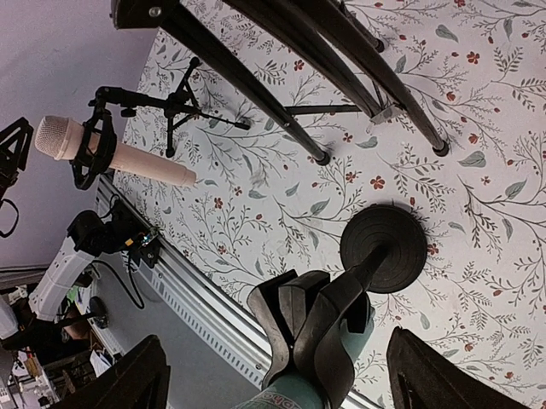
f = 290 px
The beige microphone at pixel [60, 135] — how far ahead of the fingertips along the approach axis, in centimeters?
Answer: Around 19.0cm forward.
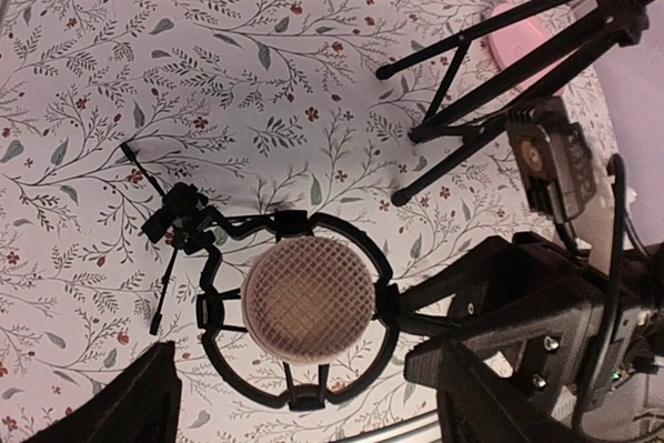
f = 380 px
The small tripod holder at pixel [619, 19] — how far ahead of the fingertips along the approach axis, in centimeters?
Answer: Around 13.8cm forward.
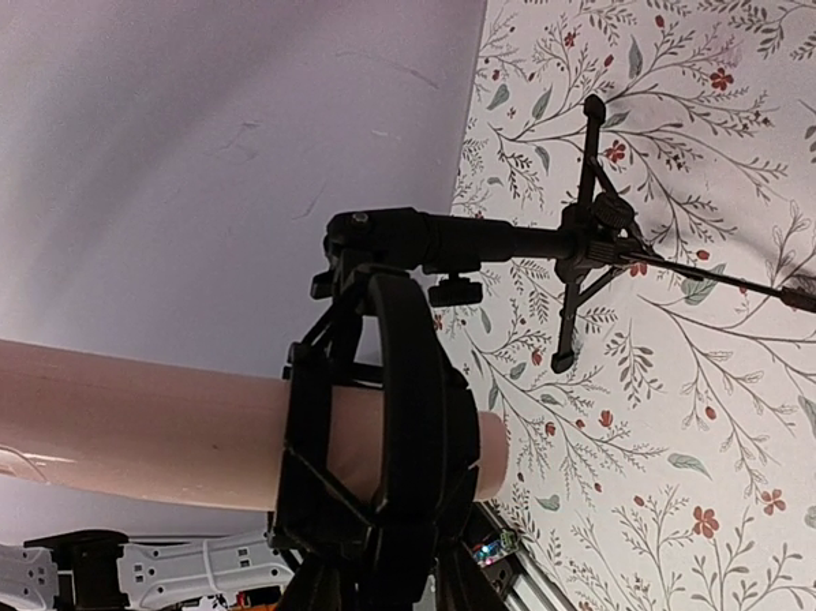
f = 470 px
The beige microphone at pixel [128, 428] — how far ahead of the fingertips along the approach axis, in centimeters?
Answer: Around 1.4cm forward.
